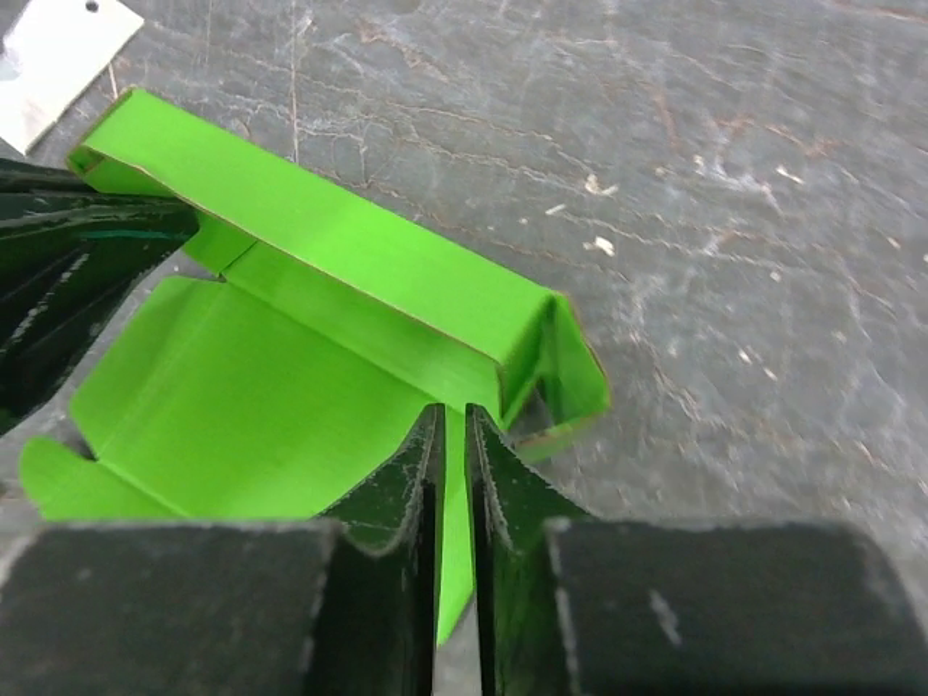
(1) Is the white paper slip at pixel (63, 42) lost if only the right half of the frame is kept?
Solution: yes
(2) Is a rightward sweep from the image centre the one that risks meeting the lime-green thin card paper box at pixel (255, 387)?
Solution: no
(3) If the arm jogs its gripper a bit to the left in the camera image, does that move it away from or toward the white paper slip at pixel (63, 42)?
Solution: toward
